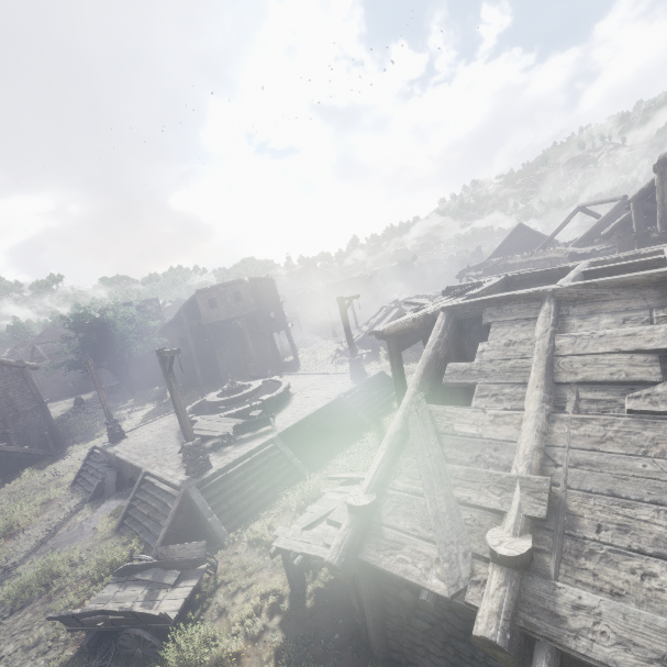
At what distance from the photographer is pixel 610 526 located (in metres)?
4.23

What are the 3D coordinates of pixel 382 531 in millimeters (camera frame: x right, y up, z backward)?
(815, -3275, -5745)

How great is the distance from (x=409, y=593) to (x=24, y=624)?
11.3 meters

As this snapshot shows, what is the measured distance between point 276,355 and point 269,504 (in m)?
26.3

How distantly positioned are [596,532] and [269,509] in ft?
33.9

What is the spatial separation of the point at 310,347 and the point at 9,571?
38277 mm

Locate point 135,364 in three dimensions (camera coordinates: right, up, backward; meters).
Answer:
(-25.43, -4.03, -45.40)

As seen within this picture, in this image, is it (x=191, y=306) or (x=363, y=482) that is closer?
(x=363, y=482)

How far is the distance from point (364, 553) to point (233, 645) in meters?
4.44

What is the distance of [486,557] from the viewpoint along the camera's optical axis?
15.3 ft

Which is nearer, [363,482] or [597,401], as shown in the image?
[597,401]

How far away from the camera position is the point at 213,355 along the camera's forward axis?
39.5m

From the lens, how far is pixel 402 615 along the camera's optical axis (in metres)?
6.05

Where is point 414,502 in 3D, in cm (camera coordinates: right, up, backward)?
(136, -284, -582)

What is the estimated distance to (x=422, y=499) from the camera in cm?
579

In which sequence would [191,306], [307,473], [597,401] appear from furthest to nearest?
[191,306], [307,473], [597,401]

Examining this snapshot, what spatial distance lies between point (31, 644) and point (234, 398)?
10.9 metres

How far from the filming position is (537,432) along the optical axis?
5504mm

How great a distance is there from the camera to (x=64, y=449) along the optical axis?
26207 millimetres

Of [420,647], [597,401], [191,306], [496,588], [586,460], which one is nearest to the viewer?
[496,588]

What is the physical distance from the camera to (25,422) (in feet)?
84.5

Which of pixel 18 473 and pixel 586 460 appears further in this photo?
pixel 18 473

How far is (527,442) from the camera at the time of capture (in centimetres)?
546
